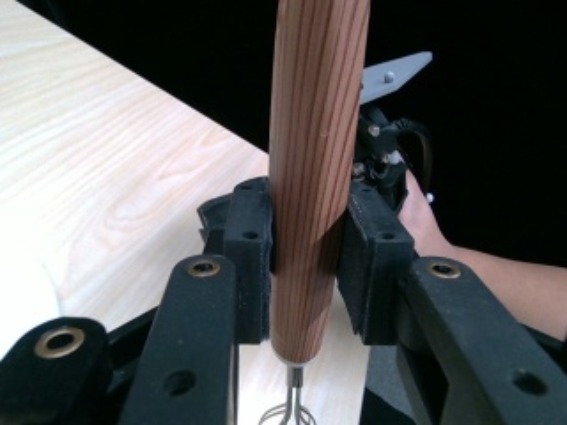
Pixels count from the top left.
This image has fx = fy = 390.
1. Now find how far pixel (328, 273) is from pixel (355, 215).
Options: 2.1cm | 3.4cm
2.1cm
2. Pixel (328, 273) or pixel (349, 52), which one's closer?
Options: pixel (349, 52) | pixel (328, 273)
pixel (349, 52)
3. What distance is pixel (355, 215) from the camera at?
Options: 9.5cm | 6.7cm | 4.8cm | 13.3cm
9.5cm
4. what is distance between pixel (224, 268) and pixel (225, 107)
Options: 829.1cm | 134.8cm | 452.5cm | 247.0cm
134.8cm
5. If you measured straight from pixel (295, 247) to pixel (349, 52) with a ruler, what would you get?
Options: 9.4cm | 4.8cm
4.8cm
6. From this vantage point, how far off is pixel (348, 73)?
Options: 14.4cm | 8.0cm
8.0cm
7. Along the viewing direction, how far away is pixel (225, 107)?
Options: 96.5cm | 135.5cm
135.5cm
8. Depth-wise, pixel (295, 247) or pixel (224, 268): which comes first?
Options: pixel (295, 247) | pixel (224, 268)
pixel (224, 268)
